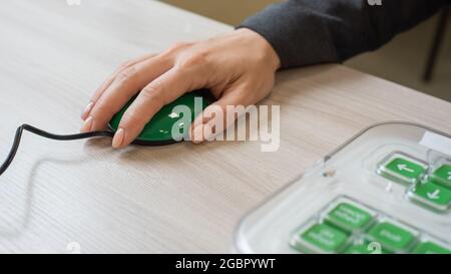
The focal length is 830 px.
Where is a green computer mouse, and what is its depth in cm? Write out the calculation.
Pixel: (166, 119)
Edges: (113, 130), (212, 99)
Apparent span = sqrt((212 - 113)^2 + (130 - 99)^2) = 104 px
Physical span ≈ 9.3 cm
Distance from the camera = focal length * physical span / apparent span = 830 * 9.3 / 104 = 74.2 cm
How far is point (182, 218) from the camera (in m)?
0.658
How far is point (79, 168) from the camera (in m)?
0.707
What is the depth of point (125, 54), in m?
0.882
